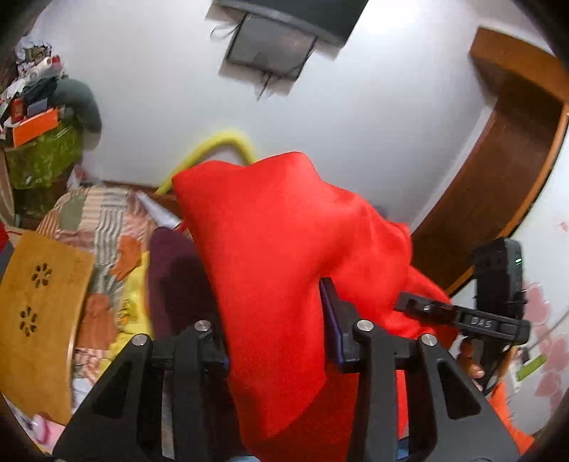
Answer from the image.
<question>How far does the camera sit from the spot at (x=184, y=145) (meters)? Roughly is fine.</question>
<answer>about 1.12 m</answer>
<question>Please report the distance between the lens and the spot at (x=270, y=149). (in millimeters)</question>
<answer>about 1279 mm</answer>
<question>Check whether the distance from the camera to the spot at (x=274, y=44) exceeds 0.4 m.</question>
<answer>yep</answer>
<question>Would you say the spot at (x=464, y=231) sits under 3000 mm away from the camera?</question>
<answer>yep</answer>
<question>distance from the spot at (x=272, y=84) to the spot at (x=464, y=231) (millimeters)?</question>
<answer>about 2020 mm</answer>
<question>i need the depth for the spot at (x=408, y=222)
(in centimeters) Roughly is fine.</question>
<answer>about 215 cm</answer>
